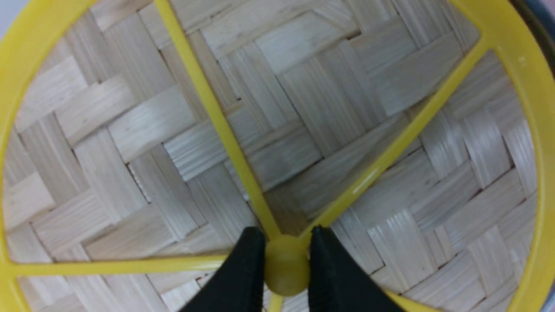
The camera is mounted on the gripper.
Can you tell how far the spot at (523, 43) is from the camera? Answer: 13.3 centimetres.
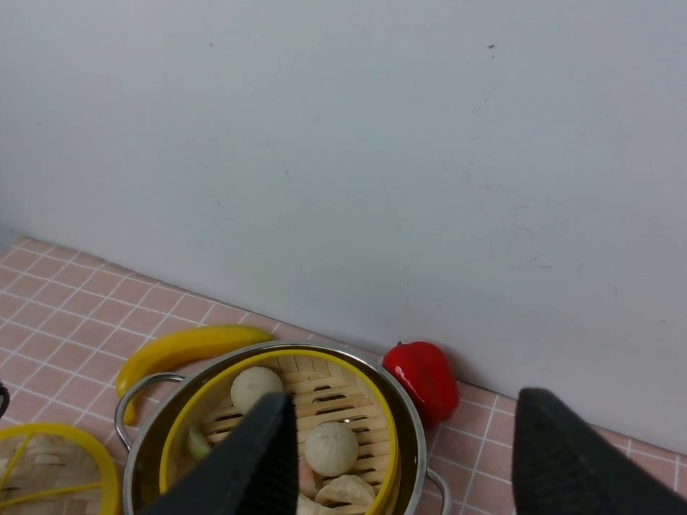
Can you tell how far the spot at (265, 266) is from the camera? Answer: 78.1 centimetres.
